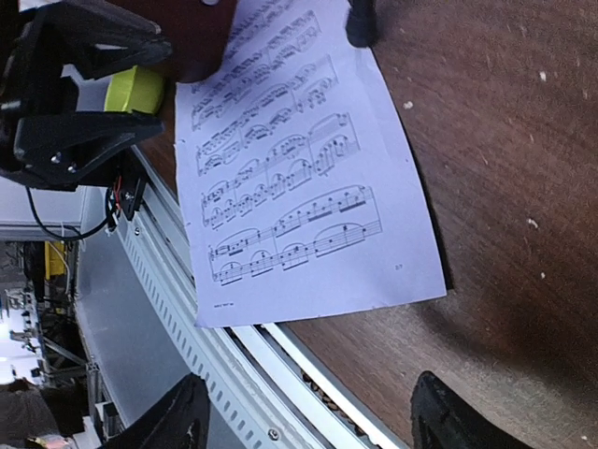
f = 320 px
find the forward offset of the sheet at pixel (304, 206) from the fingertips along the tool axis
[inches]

4.7

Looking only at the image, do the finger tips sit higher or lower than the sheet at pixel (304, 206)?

lower

